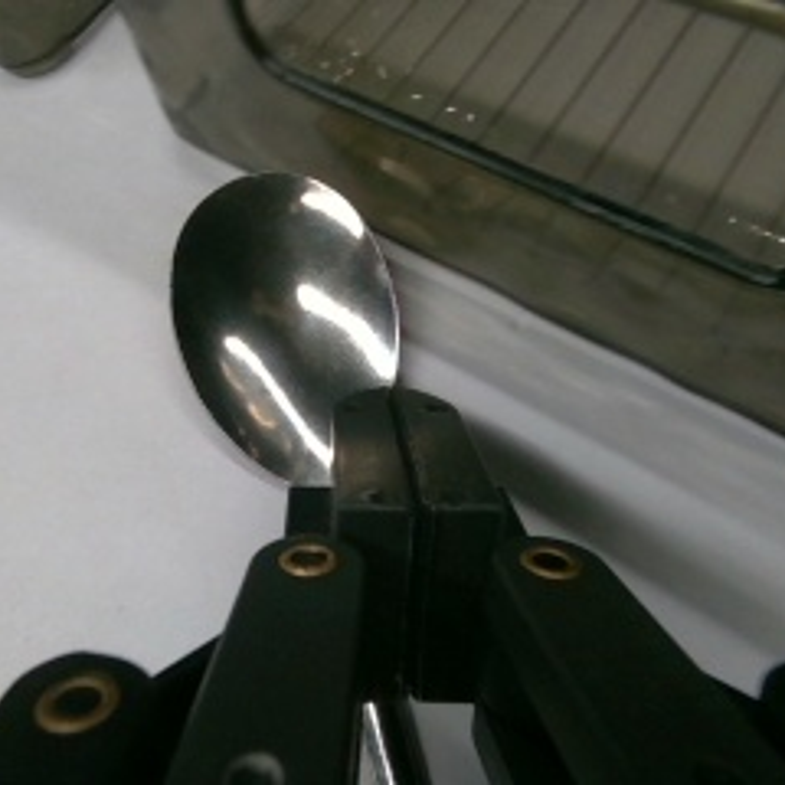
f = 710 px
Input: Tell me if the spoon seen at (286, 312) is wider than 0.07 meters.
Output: no
